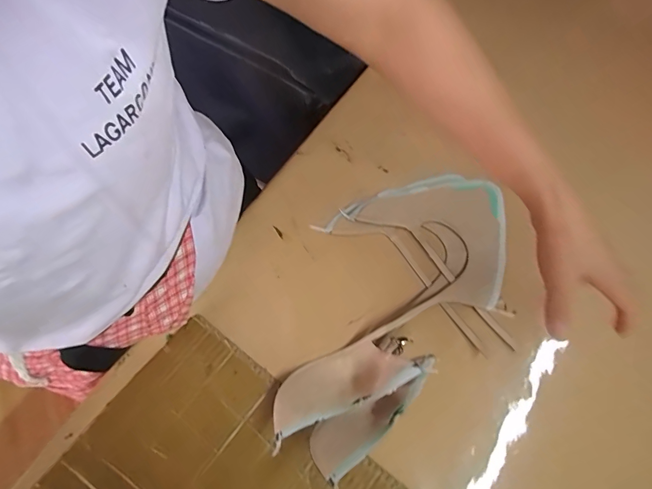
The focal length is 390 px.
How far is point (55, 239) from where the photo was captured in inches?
8.38

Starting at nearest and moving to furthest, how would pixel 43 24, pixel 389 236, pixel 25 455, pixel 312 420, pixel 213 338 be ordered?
pixel 43 24 < pixel 312 420 < pixel 213 338 < pixel 389 236 < pixel 25 455

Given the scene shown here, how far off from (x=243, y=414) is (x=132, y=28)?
1.249ft

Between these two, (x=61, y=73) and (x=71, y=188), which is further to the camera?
(x=71, y=188)

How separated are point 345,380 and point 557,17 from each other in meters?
0.956

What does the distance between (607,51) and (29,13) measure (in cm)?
106.3

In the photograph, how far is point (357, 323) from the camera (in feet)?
1.569

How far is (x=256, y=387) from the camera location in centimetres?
44.4

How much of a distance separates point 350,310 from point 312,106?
361 millimetres

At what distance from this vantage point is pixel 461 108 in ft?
1.079

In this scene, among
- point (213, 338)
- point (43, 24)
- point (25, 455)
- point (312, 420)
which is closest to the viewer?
point (43, 24)

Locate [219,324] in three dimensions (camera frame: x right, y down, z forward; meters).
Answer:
(-0.129, 0.098, 0.470)

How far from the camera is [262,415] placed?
0.433 m

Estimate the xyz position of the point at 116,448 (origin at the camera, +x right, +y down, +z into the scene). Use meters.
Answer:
(-0.231, 0.225, 0.416)

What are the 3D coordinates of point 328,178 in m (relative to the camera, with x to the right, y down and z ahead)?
(0.003, -0.092, 0.559)

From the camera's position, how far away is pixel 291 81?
0.657 m

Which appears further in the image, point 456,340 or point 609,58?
point 609,58

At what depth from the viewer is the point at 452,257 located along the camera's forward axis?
50.8 centimetres

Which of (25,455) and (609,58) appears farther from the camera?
(609,58)

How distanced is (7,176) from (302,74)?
538mm

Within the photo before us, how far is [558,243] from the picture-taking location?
0.324 meters

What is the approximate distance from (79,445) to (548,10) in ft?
3.896

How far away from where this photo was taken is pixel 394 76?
1.117 feet
